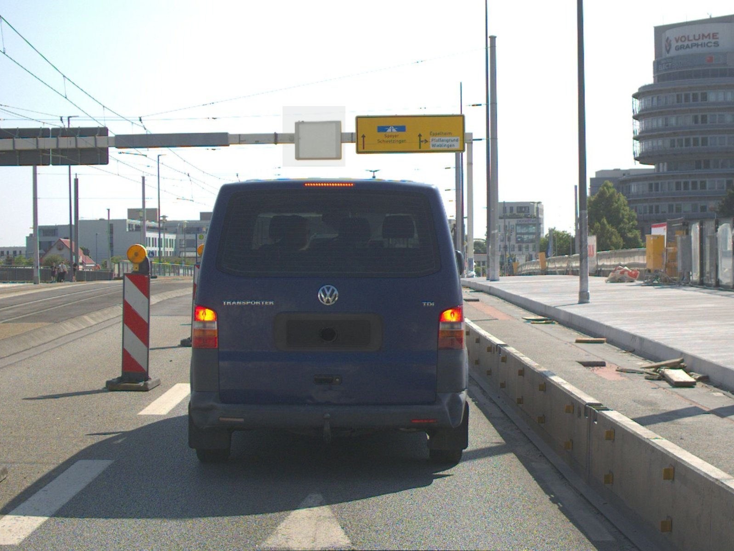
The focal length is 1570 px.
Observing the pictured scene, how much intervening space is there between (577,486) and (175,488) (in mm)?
2559

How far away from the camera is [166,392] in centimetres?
1615

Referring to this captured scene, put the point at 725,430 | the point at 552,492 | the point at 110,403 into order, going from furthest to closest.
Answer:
the point at 110,403 → the point at 725,430 → the point at 552,492

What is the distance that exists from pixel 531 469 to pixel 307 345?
1.95 metres

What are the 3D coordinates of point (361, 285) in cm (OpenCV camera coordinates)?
(-3, 6, 1001)

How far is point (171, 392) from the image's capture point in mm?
15995

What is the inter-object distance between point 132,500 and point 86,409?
5.02 meters

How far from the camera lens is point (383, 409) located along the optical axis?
32.7 ft

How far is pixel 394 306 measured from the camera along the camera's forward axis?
9.97 m

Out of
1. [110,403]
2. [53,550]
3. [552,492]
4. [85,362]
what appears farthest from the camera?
[85,362]

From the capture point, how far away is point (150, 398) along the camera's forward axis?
1556cm

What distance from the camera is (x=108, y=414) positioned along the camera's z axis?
14.0 meters

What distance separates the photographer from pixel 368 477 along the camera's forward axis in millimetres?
10471

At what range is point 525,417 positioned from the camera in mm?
13993

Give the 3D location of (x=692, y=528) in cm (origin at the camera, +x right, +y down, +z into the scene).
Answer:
(148, 114, 718)

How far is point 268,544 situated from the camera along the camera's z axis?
805 cm

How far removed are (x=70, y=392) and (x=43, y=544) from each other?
799cm

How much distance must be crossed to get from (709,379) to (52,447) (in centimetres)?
928

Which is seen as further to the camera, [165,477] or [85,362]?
[85,362]

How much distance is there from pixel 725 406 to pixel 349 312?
7187 mm

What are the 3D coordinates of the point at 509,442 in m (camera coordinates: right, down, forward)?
(1.12, 1.30, 12.33)

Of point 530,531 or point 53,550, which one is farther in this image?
point 530,531

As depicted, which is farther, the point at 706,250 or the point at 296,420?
the point at 706,250
